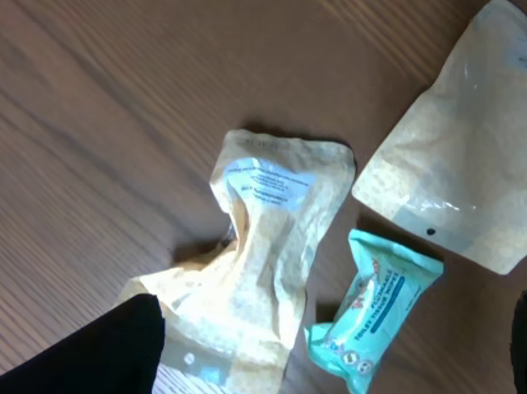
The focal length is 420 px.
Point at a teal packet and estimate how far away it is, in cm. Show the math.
Location: (348, 342)
Edge pixels: (323, 368), (400, 245)
Span in pixels = √((400 - 323)² + (368 - 245)²) = 145 px
Physical span ≈ 11.9 cm
Distance from the camera = focal length · physical span / span in pixels = 420 · 11.9 / 145 = 34.5 cm
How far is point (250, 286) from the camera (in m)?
0.325
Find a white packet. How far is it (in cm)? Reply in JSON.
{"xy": [521, 93], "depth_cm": 32.7}
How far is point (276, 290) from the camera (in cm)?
34.8
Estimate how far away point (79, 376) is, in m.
0.065
